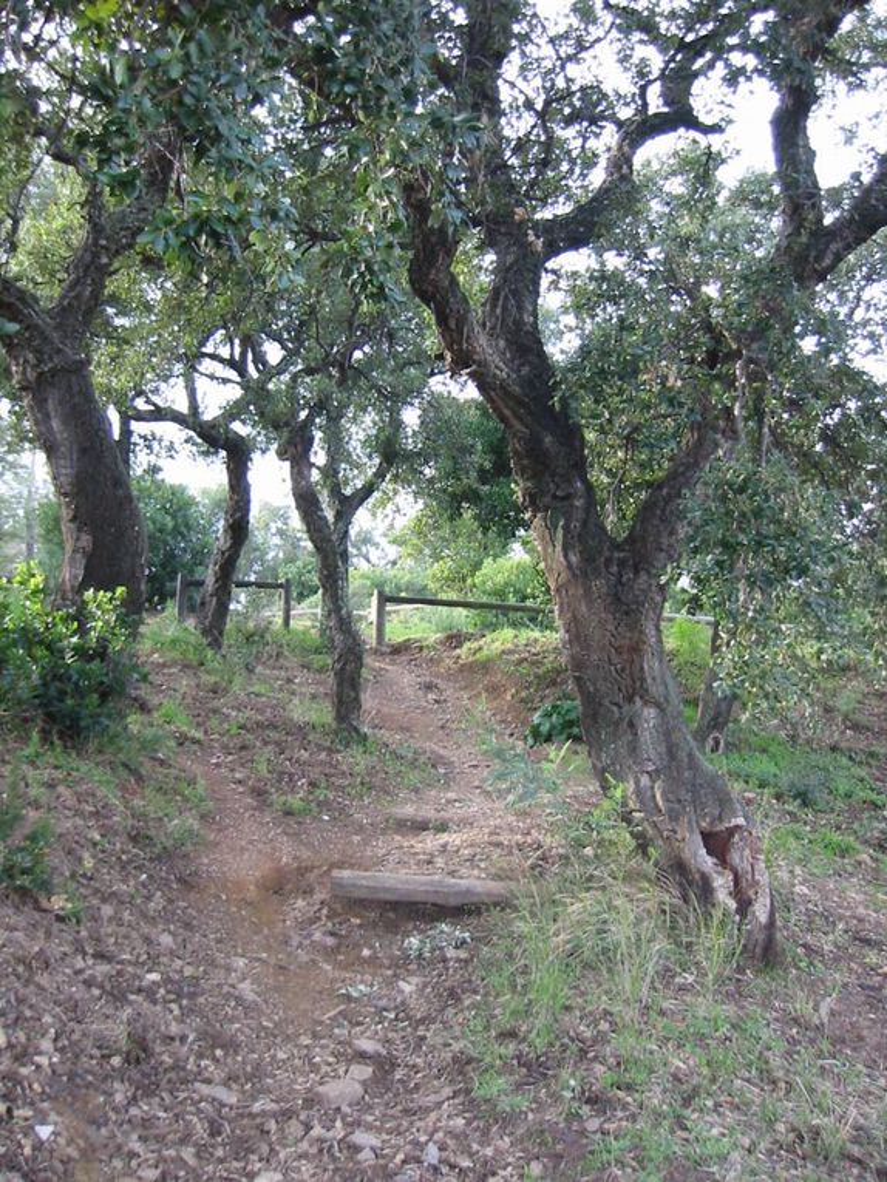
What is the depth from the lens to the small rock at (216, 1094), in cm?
401.6
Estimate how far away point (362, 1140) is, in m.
3.830
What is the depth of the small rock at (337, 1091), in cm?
415.6
